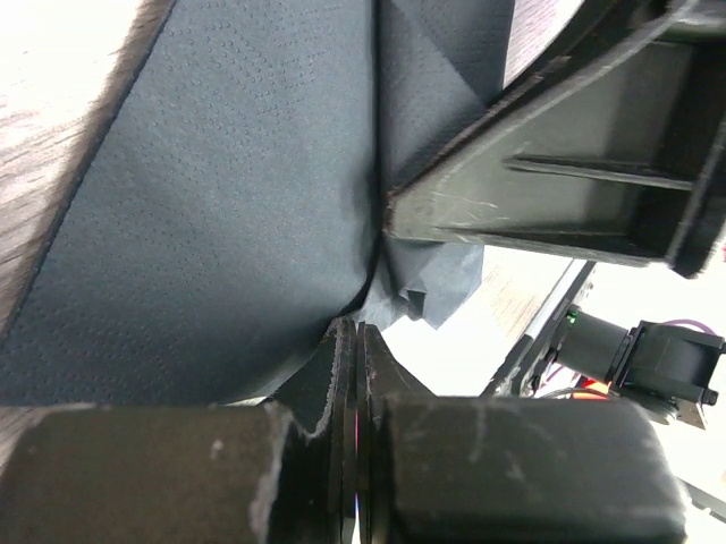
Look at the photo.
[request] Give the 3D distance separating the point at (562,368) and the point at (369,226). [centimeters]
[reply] 45.6 cm
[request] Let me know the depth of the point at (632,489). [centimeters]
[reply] 3.0 cm
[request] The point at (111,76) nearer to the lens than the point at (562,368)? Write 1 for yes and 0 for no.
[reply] 1
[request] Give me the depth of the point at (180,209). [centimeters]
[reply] 9.0 cm
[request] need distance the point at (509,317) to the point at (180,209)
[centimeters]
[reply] 29.1 cm
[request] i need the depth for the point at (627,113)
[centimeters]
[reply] 11.6 cm
